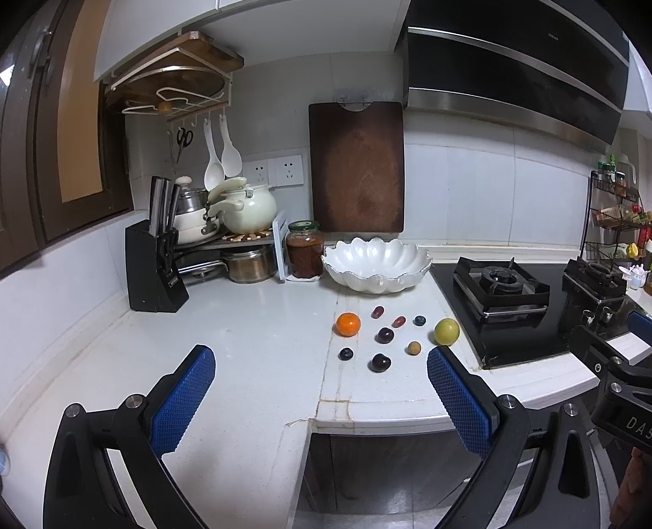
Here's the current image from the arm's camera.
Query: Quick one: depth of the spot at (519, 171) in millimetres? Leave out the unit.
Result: 645
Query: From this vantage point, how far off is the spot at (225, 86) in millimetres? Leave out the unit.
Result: 560
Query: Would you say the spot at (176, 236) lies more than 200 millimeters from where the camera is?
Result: yes
